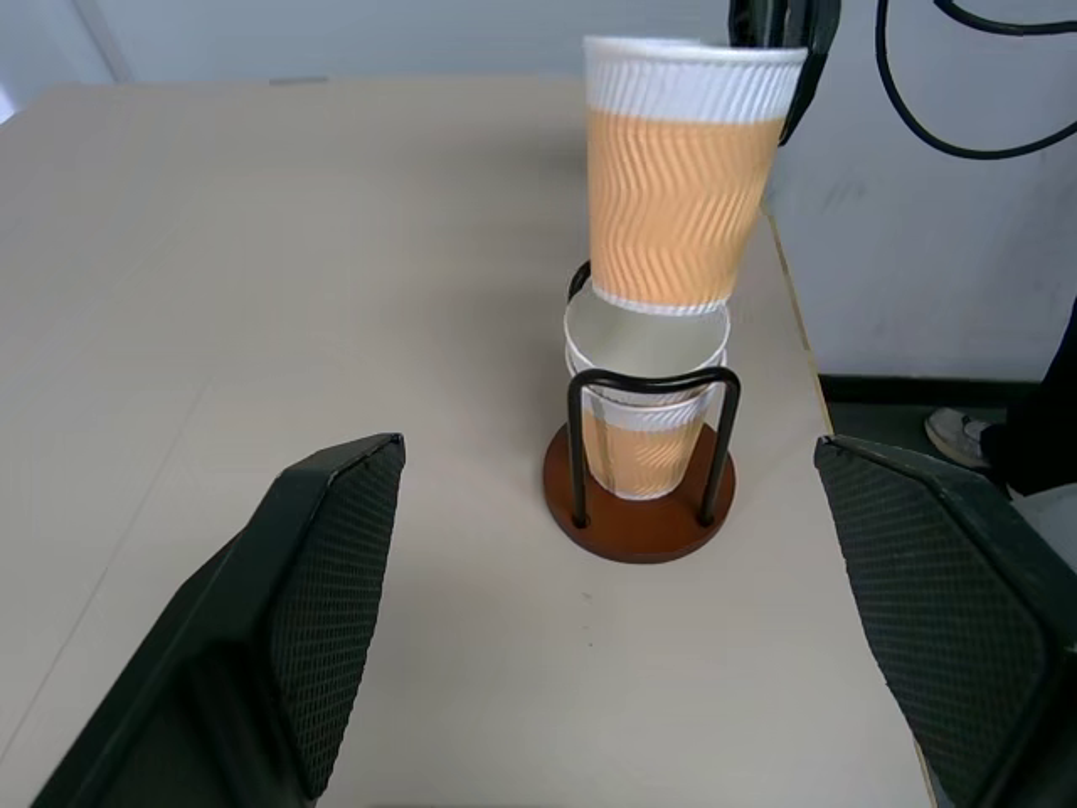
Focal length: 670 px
* **the cup at (685, 113) measured width (inches):** 2
* **range to the cup at (685, 113) (inches):** 8
